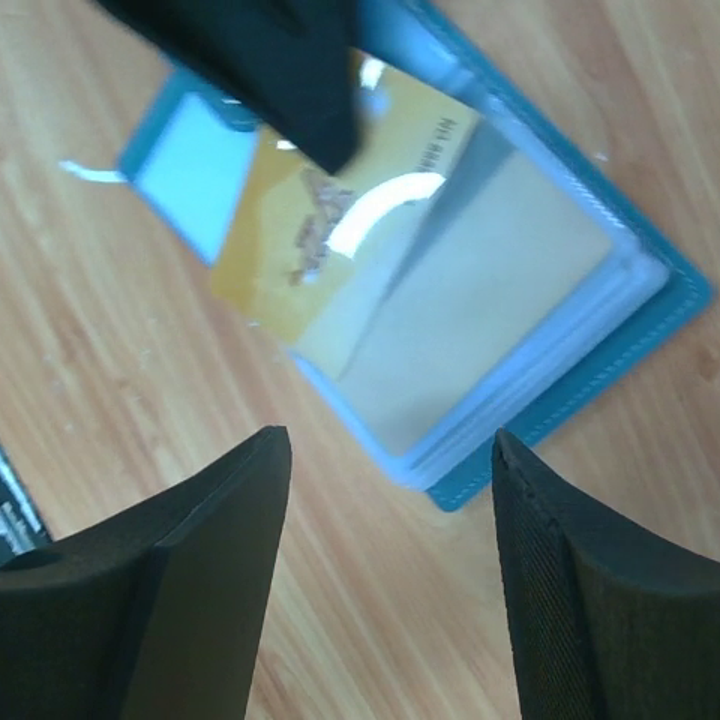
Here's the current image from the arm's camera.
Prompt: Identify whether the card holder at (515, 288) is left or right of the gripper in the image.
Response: That's right.

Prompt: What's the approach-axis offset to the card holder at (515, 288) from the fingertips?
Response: 4.0 cm more.

